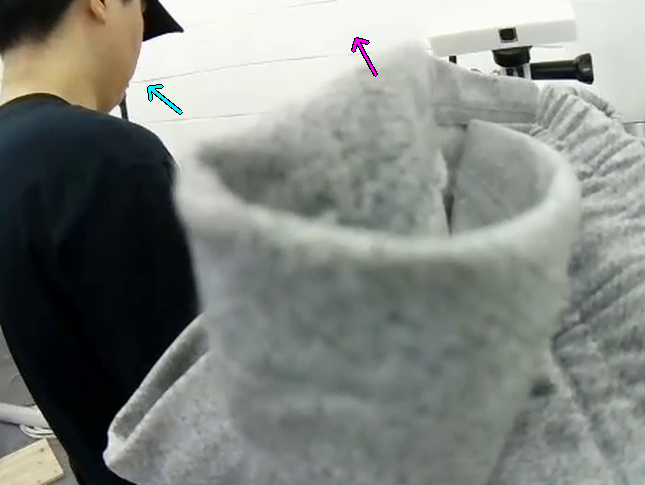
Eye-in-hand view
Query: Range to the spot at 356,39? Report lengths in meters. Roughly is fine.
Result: 1.7 meters
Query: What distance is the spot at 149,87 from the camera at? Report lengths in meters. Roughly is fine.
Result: 2.2 meters
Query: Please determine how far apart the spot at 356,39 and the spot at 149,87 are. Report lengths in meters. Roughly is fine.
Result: 1.0 meters
